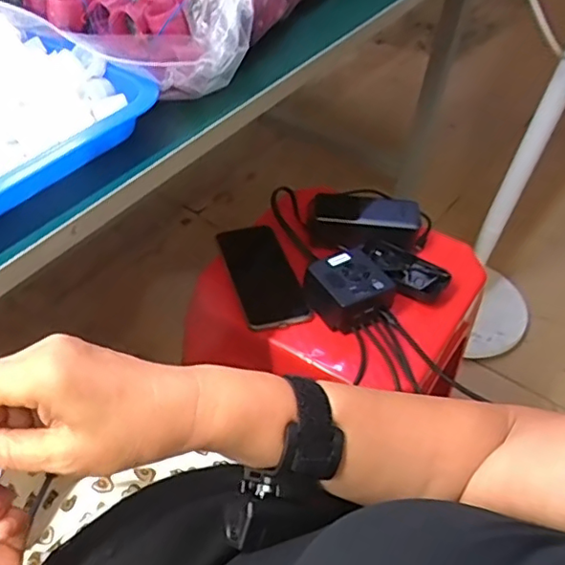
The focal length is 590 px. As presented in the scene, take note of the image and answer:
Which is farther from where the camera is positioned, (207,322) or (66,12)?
(207,322)

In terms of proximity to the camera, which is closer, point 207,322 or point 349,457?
point 349,457

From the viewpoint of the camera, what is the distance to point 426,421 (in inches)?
14.27

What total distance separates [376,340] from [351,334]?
27 millimetres

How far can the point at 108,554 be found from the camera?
0.343 meters

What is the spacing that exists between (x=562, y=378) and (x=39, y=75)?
115.8 centimetres

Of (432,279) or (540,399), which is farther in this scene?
(540,399)

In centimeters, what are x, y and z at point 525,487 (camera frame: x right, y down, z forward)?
(12.6, 10.7, 31.5)

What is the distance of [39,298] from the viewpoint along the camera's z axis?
4.039ft

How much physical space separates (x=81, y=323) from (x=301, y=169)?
2.149ft

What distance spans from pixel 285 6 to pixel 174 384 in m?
0.415

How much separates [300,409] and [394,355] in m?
0.335

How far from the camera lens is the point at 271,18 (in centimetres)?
57.0

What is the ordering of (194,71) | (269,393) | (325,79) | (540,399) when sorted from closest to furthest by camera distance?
(269,393) → (194,71) → (540,399) → (325,79)

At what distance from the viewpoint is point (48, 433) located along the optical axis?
0.286 m

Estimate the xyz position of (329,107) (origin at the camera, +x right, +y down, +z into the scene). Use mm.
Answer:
(115, -440, 1570)

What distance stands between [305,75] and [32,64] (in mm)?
224

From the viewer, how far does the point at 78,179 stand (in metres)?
0.465

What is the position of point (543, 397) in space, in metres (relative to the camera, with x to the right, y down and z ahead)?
(0.510, 0.228, 1.208)

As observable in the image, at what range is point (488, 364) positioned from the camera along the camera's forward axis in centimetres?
123.4

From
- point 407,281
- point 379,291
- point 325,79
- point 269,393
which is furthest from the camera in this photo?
point 325,79

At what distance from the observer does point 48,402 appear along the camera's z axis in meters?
0.274

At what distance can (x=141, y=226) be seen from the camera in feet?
4.461
